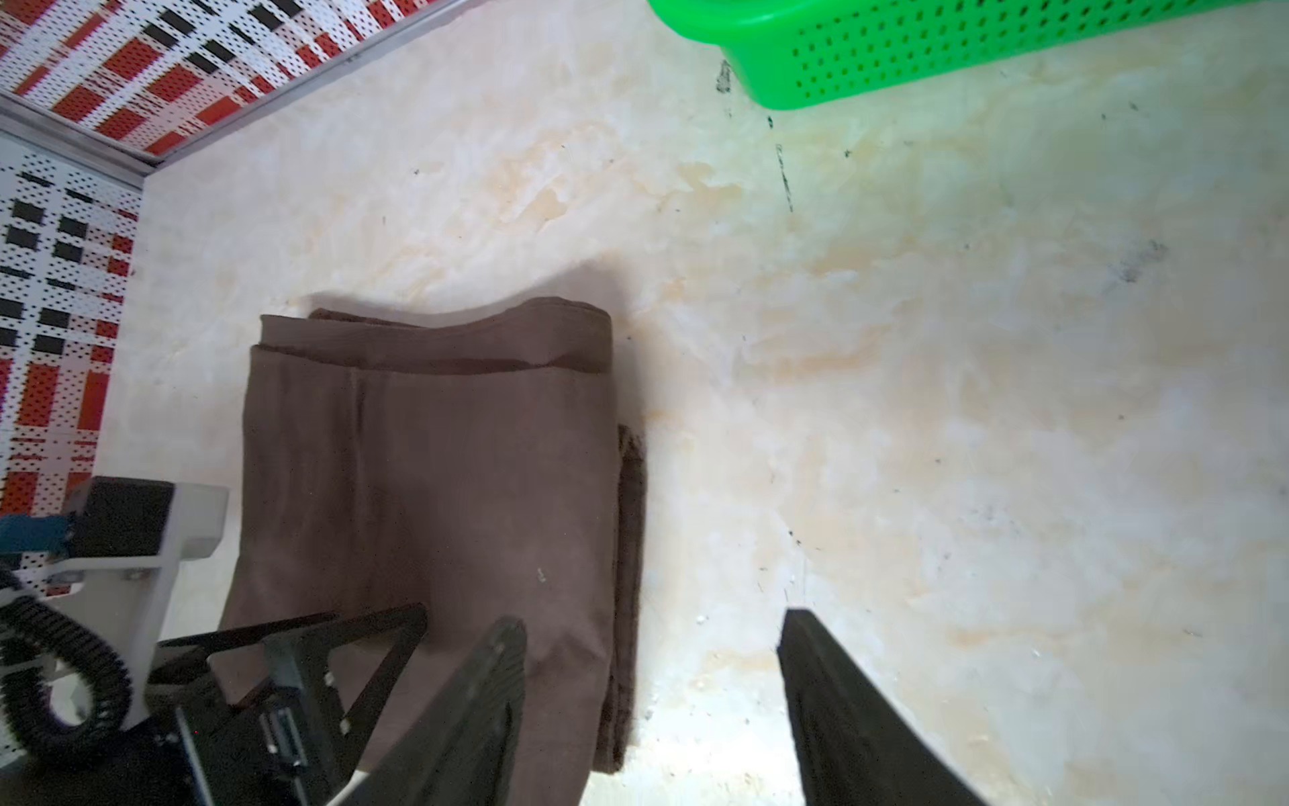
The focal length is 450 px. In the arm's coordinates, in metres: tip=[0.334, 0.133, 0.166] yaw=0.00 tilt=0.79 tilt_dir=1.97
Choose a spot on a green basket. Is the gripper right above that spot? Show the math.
Green basket: pixel (807, 52)
Where the gripper would land: (760, 574)
Error right in the picture ≈ 0.044 m
Error up in the picture ≈ 0.227 m
Picture right, in the arm's axes = (cos(yaw), sin(yaw)) = (cos(0.00), sin(0.00)) = (1.000, 0.000)
Picture up, in the arm's axes = (-sin(yaw), cos(yaw)) = (0.000, 1.000)
Move = error right * picture right + error up * picture up = 0.044 * (1.000, 0.000) + 0.227 * (0.000, 1.000) = (0.044, 0.227) m
Goal = tip + move = (0.334, 0.133) + (0.044, 0.227) = (0.378, 0.360) m
Length of the move = sqrt(0.044^2 + 0.227^2) = 0.231 m
Lined up (within 0.02 m)? 0.231 >= 0.02, so no
